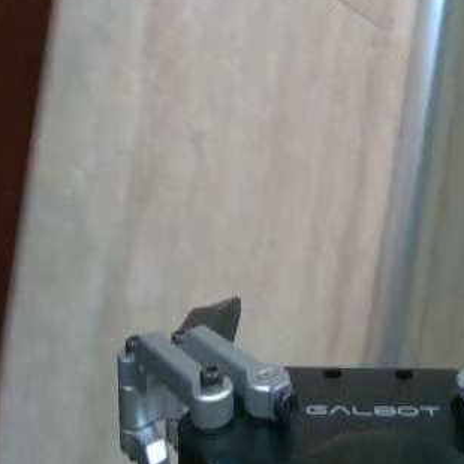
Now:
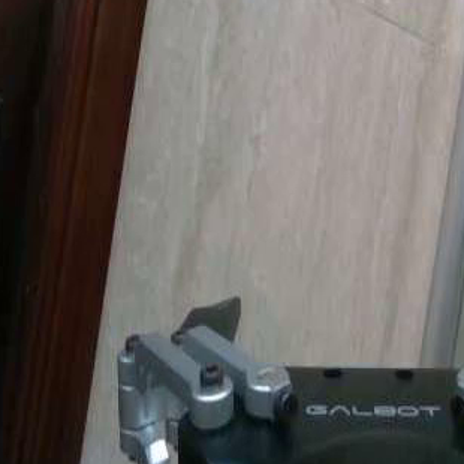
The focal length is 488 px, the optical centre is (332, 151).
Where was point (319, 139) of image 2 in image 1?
[268, 133]
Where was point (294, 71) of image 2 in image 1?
[241, 53]
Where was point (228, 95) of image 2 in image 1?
[165, 81]
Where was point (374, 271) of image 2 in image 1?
[322, 276]
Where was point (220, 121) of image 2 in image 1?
[155, 114]
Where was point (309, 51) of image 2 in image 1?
[258, 31]
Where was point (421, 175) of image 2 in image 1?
[369, 169]
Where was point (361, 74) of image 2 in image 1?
[313, 58]
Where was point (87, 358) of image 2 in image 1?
out of view
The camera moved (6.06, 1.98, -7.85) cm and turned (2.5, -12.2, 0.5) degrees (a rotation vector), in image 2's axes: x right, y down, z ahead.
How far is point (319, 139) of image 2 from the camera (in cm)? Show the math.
In image 1: (268, 133)
Lens distortion: small
With the camera's turn undone = (268, 133) rotated by (-2.5, 12.2, -0.5) degrees = (372, 155)
Shift in x = 372 - 319 = 53 px
Pixels from centre = 372 - 332 = 40 px
Depth = (focal length * move right - pixels from centre * move ahead) / shift = (488 * 6.06 - 40 * (-7.85)) / 53 = (2957.28 - (-314)) / 53 = 3271.28 / 53 = 61.7 cm
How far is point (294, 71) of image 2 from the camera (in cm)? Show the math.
In image 1: (241, 53)
Lens distortion: small, but non-square pixels can throw off triangulation
Estimated depth ~ 58.8 cm
